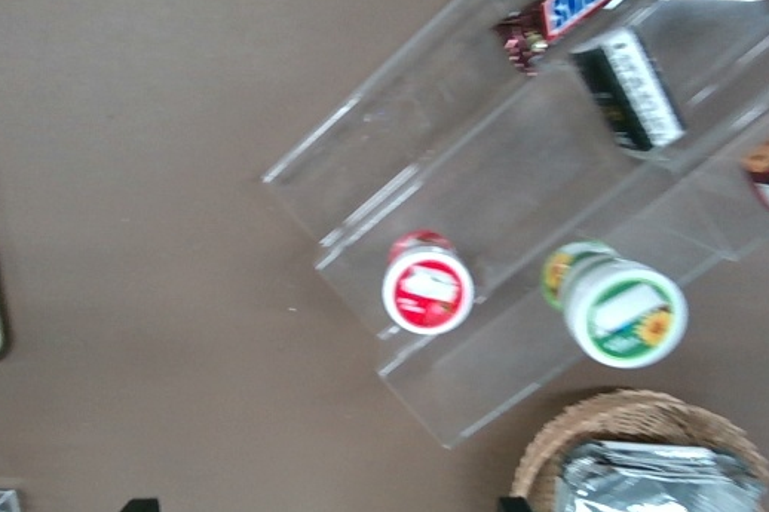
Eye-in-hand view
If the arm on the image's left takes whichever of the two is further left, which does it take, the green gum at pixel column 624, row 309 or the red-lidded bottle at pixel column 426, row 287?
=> The red-lidded bottle
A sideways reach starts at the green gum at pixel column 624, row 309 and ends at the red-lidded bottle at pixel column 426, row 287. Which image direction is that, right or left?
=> Left
